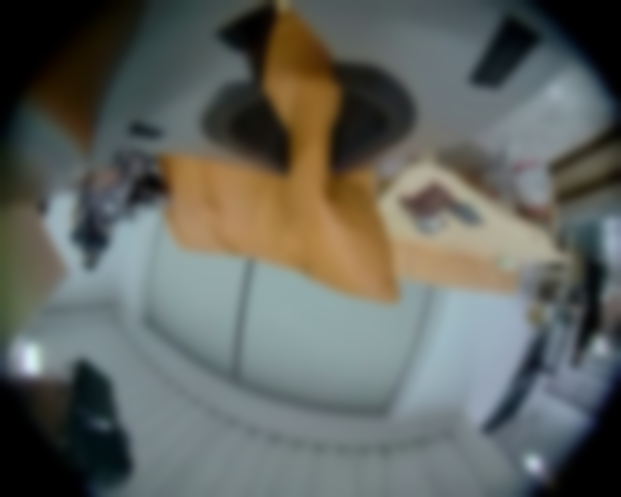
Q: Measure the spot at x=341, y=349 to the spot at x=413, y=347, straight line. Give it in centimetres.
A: 73.0 cm
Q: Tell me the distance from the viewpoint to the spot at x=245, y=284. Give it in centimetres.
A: 131.5 cm
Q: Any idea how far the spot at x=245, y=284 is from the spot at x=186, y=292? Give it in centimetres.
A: 86.5 cm
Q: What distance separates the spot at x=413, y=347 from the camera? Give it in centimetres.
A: 109.3 cm
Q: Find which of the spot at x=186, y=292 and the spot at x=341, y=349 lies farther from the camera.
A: the spot at x=186, y=292
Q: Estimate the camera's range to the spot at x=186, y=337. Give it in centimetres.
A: 132.6 cm
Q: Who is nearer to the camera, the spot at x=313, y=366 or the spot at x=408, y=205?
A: the spot at x=408, y=205
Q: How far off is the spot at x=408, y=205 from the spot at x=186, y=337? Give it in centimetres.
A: 244.2 cm
